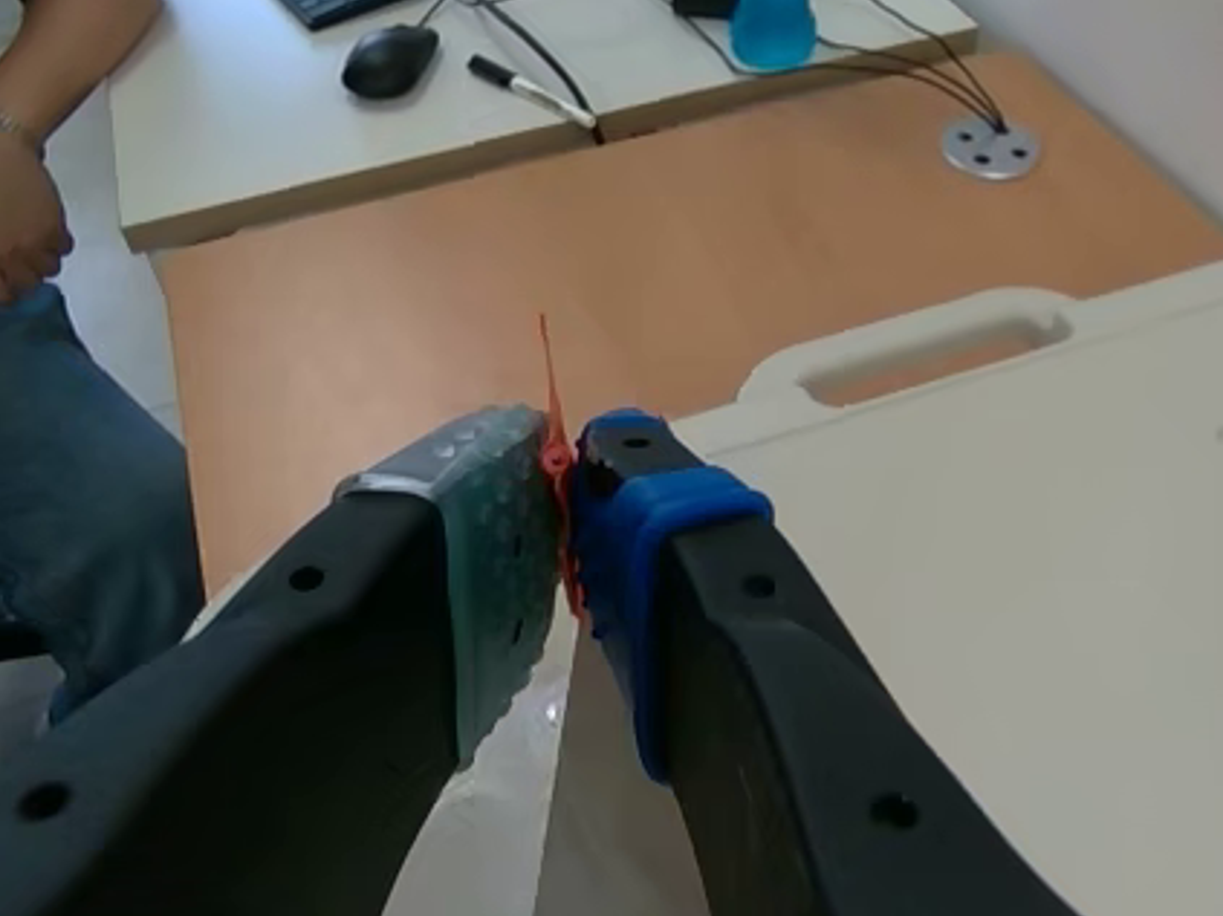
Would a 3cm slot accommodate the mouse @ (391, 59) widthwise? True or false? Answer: false
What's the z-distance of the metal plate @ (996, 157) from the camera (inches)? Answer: 33.1in
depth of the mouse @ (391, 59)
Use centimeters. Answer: 89.4cm
